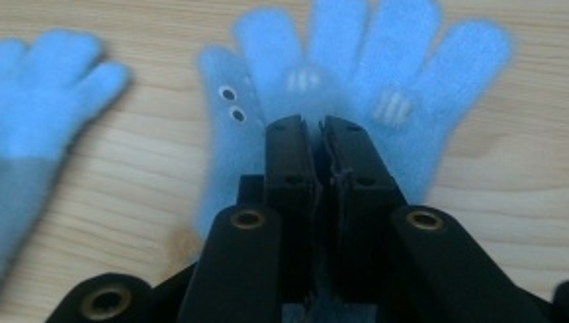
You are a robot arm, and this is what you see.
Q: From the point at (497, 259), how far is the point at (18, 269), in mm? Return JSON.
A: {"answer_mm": 178}
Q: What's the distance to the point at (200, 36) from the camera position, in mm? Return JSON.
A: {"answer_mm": 205}
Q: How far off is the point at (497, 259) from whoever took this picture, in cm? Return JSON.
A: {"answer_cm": 15.9}
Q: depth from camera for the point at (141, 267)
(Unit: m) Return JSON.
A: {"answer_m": 0.159}
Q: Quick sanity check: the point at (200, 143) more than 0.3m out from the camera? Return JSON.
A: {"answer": false}
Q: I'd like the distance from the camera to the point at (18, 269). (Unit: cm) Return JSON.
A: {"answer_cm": 15.9}
